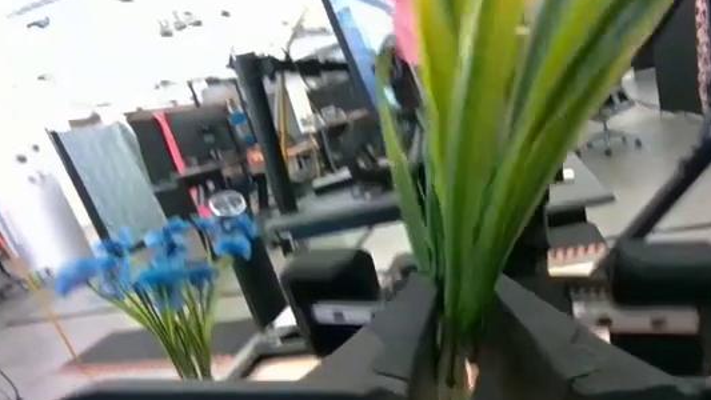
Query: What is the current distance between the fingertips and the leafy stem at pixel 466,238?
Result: roughly 1 in
